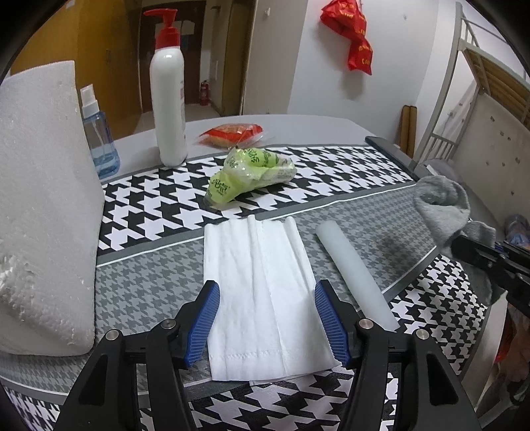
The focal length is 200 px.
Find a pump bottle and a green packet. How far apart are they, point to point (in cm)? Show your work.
Pump bottle: pixel (167, 99), depth ≈ 16.1 cm
Green packet: pixel (252, 172), depth ≈ 17.0 cm
Difference across the image ≈ 12.4 cm
Depth difference = 17.0 − 16.1 = 0.9 cm
Total distance = √(difference across the image² + depth difference²) = √(12.4² + 0.9²) = 12.4 cm
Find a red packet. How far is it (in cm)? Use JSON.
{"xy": [232, 131], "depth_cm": 25.7}
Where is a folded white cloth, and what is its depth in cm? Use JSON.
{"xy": [255, 259], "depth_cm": 14.2}
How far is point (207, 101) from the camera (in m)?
2.853
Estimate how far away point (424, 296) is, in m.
0.143
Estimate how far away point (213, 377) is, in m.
0.091
